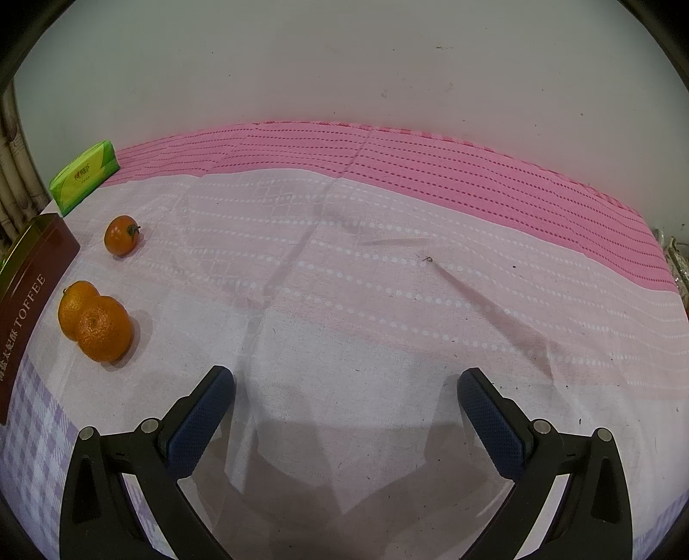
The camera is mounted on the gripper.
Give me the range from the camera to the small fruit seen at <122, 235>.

0.150 m

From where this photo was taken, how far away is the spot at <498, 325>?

0.123 m

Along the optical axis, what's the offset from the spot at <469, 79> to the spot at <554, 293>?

-0.065 m

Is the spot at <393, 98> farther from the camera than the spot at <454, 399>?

yes

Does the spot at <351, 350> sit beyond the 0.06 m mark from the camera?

yes

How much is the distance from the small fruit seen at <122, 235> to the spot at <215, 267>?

0.097 m

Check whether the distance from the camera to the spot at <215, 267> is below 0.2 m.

yes

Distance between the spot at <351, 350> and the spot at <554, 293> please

0.144 m

